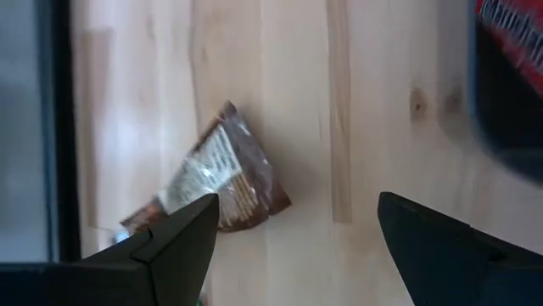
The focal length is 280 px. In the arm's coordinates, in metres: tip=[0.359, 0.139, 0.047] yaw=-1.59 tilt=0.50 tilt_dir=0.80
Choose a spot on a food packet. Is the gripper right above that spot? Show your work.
Food packet: pixel (226, 169)
Where the gripper would land: (329, 185)
Gap right in the picture: about -0.061 m
Gap up in the picture: about 0.010 m
Picture right, in the arm's axes = (cos(yaw), sin(yaw)) = (cos(-1.59), sin(-1.59)) = (-0.019, -1.000)
Picture up, in the arm's axes = (-sin(yaw), cos(yaw)) = (1.000, -0.019)
Move = gap right * picture right + gap up * picture up = -0.061 * (-0.019, -1.000) + 0.010 * (1.000, -0.019) = (0.011, 0.061) m
Target = tip + move = (0.359, 0.139) + (0.011, 0.061) = (0.370, 0.200) m
Distance to move = sqrt(0.011^2 + 0.061^2) = 0.062 m
Lined up (within 0.02 m)? 0.062 >= 0.02, so no
